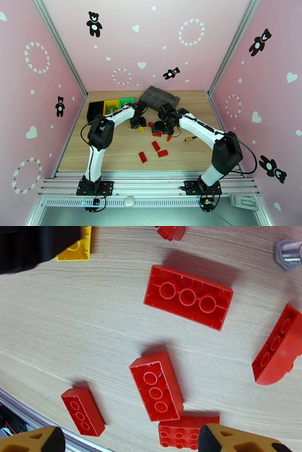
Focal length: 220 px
Only counting the approach direction, the silver bolt at (x=293, y=253) is forward of the fingertip plane by 5.4 centimeters.
To center on the silver bolt at (x=293, y=253), the arm must translate right.
